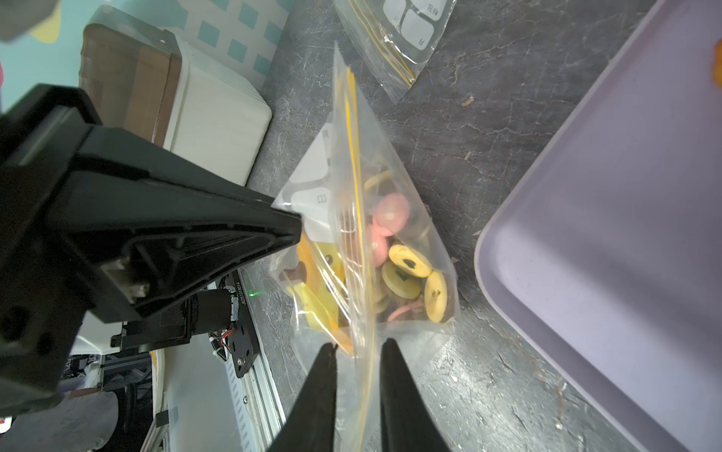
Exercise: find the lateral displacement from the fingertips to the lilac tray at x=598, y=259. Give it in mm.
My estimate is 127 mm right.
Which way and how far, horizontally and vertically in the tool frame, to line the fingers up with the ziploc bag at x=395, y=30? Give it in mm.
Move the gripper 33 mm right and 126 mm up.
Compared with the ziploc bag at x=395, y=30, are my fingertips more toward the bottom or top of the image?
The fingertips are closer to the bottom edge than the ziploc bag at x=395, y=30.
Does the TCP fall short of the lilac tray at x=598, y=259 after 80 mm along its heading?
No
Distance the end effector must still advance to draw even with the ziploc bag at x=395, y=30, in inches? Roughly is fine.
The ziploc bag at x=395, y=30: 8 in.
